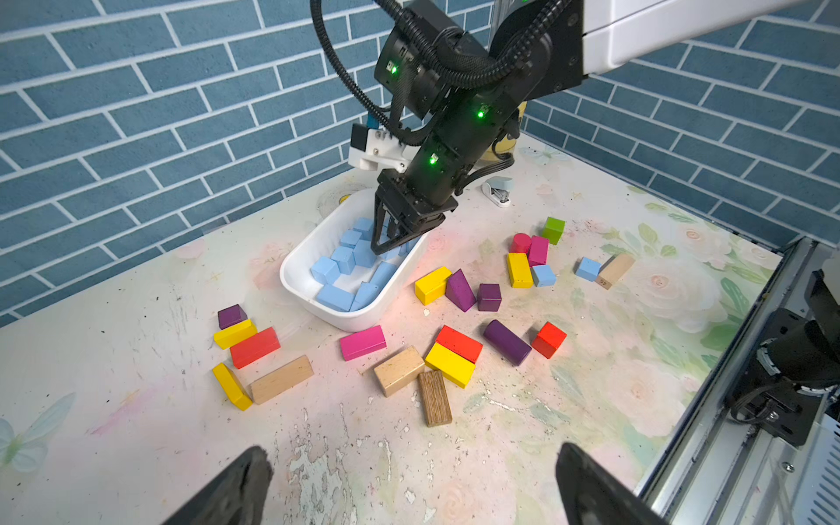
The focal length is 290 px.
Is the red cube at pixel (x=549, y=340) beyond where the jaws end up after a 0.57 metres advance along their pointing direction? Answer yes or no.
no

how far is the red cube at pixel (x=549, y=340) off the gripper centerline, left or right? [m]
right 0.18 metres

Is the blue block at pixel (x=325, y=268) or the purple wooden cylinder at pixel (x=514, y=348) nearer my end effector?
the purple wooden cylinder

Quick check: fingertips to the yellow rectangular brick at pixel (x=456, y=369), along the approach axis, how far? [m]
approximately 0.22 metres

Does the yellow rectangular brick at pixel (x=456, y=369) lie left or right of the jaws?
right

